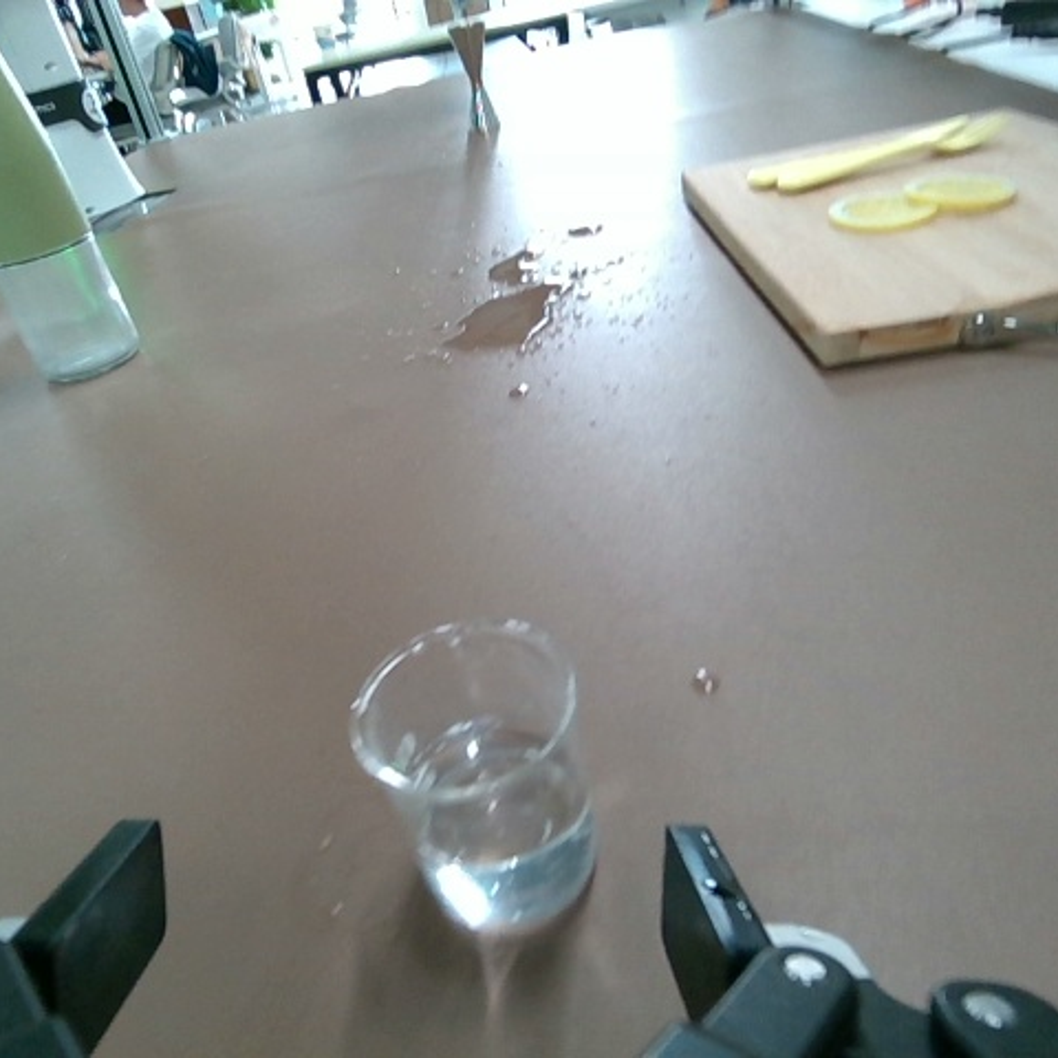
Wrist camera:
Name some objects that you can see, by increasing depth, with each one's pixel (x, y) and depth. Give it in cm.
clear drinking glass: [468, 730]; 24.7 cm
lemon slice: [882, 212]; 48.4 cm
lemon slice: [951, 192]; 48.5 cm
yellow tongs: [957, 135]; 56.9 cm

